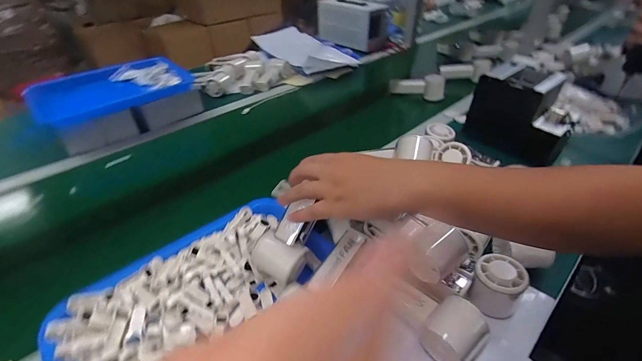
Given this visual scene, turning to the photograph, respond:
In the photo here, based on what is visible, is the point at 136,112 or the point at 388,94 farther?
the point at 388,94

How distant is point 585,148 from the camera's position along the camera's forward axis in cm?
71.6

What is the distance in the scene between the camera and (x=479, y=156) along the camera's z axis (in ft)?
2.046

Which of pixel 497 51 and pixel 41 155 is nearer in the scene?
pixel 41 155

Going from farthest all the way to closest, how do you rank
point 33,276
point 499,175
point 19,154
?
point 19,154, point 33,276, point 499,175

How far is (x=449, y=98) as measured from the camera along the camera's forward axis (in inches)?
36.99

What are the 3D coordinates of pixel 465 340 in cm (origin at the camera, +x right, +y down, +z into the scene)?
(16.1, 17.8, 35.6)

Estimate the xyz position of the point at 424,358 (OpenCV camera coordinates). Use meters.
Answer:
(0.118, 0.203, 0.364)

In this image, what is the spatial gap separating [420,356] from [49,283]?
0.628 metres

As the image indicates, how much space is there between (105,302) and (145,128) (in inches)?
20.36

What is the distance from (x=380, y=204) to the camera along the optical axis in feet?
1.035

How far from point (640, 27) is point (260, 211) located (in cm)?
71.8

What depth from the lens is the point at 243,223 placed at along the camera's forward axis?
0.493m

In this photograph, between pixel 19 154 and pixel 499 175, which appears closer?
pixel 499 175

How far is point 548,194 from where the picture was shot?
0.897 ft

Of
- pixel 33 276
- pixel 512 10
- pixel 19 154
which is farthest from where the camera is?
pixel 512 10

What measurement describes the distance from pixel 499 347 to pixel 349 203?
26.3 centimetres

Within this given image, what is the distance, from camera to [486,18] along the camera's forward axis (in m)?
1.800

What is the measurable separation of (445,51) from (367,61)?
1.075 ft

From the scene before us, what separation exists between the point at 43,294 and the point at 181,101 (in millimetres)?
489

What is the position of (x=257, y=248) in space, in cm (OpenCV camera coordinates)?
(-8.4, 9.1, 42.6)

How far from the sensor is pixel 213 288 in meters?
0.418

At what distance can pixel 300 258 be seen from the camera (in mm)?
408
